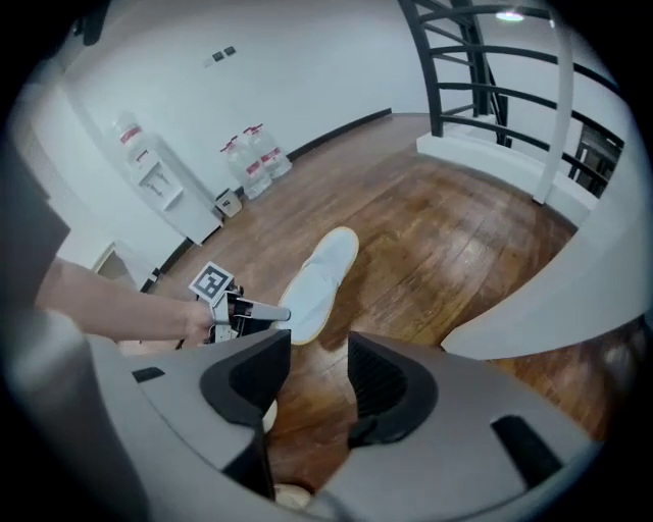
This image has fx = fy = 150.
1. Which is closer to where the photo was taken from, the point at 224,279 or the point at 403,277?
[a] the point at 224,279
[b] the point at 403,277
[a]
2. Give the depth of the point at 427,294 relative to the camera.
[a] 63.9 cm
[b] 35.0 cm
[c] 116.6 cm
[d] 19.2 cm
[b]
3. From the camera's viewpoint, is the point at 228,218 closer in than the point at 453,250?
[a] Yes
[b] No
[b]
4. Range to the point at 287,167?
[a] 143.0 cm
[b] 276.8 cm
[a]
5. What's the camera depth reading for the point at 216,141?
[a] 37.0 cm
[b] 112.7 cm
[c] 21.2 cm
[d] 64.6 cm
[b]
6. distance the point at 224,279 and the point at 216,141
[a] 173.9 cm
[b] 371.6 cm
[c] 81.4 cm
[a]
